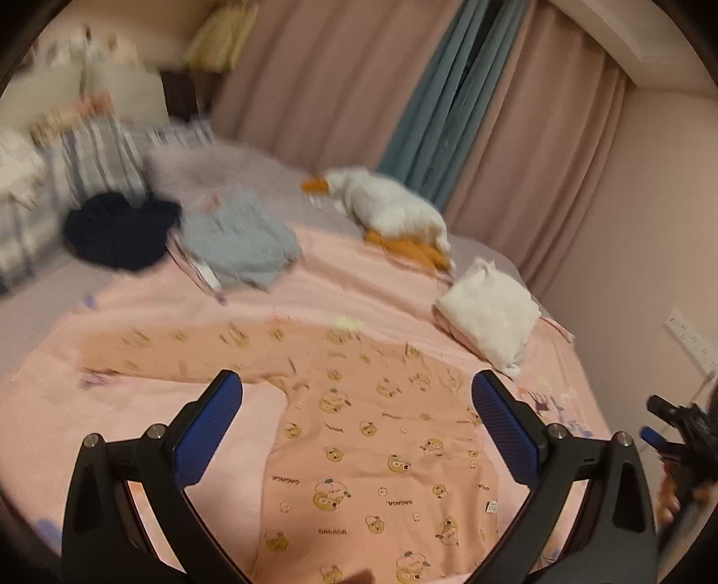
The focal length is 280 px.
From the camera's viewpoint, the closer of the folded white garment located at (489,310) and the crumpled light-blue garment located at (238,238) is the crumpled light-blue garment.
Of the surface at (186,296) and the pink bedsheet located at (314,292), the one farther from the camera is the pink bedsheet located at (314,292).
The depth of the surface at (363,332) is 57.2cm.
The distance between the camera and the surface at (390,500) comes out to 28.5cm.
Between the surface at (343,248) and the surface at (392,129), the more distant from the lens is the surface at (392,129).
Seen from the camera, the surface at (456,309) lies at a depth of 65.6cm.
